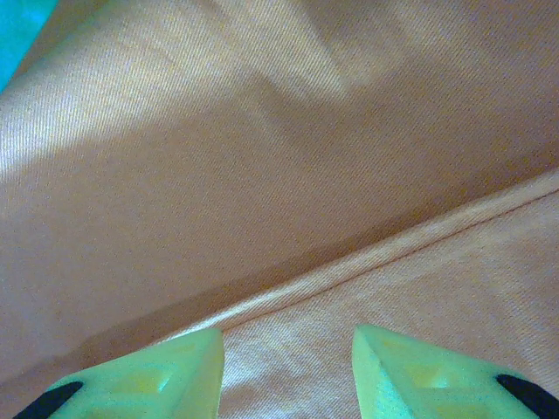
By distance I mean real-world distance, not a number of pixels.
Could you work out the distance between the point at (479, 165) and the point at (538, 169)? About 2.2 cm apart.
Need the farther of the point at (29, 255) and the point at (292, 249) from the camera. The point at (29, 255) is farther.
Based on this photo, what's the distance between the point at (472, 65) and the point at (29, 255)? Close to 26.3 cm.
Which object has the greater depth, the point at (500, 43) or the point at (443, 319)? The point at (443, 319) is further away.
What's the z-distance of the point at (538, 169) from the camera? 13.5 cm, roughly.
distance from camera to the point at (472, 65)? Close to 13.5 cm.
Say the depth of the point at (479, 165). It's roughly 14.0 cm from the lens.
